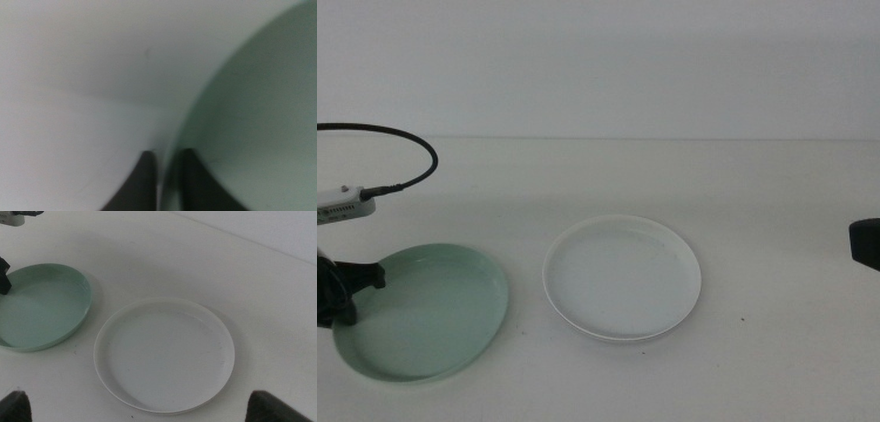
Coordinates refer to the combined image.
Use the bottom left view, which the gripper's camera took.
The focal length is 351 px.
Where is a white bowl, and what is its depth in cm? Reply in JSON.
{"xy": [165, 353], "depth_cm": 48.9}
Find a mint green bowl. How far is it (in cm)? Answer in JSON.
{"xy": [39, 305], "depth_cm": 58.4}
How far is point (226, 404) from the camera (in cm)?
43.5
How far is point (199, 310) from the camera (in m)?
0.520
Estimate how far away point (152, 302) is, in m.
0.545
